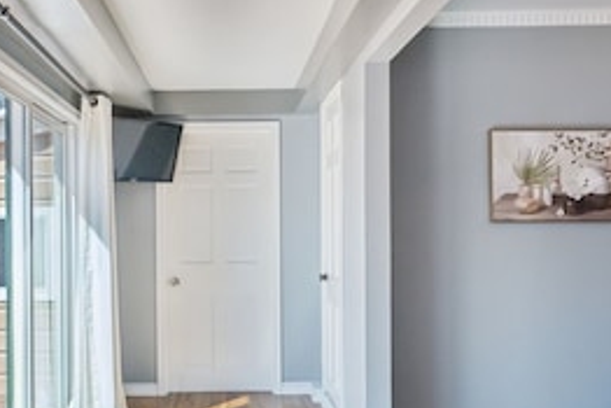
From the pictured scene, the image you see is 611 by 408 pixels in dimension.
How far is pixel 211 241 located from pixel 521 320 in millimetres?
2275

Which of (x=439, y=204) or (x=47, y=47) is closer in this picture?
(x=47, y=47)

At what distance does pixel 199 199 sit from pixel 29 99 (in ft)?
6.60

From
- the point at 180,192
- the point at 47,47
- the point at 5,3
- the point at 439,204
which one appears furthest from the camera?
the point at 180,192

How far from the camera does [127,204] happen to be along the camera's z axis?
4.86m

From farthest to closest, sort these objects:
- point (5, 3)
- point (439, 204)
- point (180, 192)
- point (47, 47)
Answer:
point (180, 192) → point (439, 204) → point (47, 47) → point (5, 3)

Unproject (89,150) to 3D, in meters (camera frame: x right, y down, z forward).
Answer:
(-1.38, -0.34, 3.96)

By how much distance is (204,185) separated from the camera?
16.4 feet

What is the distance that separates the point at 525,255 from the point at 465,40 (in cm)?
123

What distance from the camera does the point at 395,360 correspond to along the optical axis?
372 centimetres

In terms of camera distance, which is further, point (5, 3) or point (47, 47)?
point (47, 47)

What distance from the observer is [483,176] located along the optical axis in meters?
3.81

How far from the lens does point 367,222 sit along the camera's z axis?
3.39 meters

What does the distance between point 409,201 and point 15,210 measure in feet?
6.90

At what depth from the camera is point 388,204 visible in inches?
133

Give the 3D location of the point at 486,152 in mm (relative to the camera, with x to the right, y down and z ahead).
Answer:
(960, -277, 3819)

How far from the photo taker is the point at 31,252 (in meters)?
3.24

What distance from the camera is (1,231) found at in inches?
110

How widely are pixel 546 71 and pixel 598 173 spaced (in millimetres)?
627

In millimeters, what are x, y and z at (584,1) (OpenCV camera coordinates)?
(1406, -1050, 3703)

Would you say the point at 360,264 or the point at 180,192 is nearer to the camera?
the point at 360,264

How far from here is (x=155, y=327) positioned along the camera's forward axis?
4842 mm

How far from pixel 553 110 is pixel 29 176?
2.87 m
